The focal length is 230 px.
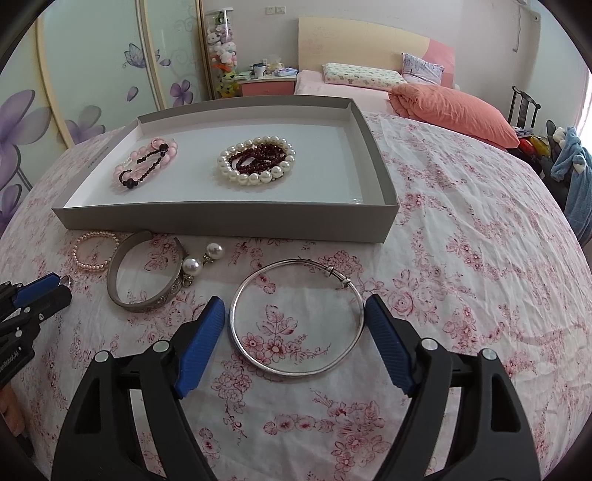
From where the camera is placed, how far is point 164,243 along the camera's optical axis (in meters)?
0.149

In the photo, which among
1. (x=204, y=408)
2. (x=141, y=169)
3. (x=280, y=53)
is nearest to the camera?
(x=204, y=408)

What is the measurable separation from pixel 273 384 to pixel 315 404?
0.023 meters

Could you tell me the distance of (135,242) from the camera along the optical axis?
14.7cm

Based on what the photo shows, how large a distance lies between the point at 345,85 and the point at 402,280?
5.504 feet

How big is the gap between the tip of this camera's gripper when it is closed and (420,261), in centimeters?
8.7

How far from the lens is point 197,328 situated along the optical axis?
8.4 centimetres

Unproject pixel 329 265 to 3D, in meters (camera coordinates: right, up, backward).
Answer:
(0.021, -0.016, -0.137)

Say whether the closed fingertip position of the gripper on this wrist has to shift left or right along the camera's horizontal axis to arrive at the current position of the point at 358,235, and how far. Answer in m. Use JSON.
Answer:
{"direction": "right", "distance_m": 0.038}

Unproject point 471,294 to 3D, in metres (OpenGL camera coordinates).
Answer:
(0.121, -0.037, -0.120)

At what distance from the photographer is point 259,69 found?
1514 millimetres

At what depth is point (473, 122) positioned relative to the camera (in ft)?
2.429

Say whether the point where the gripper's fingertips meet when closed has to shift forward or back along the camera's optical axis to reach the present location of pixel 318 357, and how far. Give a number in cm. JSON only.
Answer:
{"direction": "back", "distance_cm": 2.5}

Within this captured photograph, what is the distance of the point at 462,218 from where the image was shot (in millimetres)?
164

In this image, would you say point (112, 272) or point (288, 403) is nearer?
point (288, 403)

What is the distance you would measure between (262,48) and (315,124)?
80.76 inches

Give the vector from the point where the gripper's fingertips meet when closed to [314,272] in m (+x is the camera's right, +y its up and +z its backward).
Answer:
(0.010, 0.017, -0.006)

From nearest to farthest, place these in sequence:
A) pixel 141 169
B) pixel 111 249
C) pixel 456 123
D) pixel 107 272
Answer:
pixel 107 272 < pixel 111 249 < pixel 141 169 < pixel 456 123

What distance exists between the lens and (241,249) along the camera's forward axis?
0.146 metres

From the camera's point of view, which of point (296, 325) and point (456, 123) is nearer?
point (296, 325)

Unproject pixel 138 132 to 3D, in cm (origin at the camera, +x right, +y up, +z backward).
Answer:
(-24.9, 17.1, -26.9)

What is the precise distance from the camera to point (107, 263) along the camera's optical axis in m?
0.135

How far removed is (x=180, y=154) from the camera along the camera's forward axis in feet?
0.740

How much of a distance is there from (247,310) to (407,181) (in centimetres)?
17.5

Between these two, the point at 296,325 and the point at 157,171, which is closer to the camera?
the point at 296,325

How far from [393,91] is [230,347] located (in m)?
1.544

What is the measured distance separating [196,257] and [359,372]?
121 mm
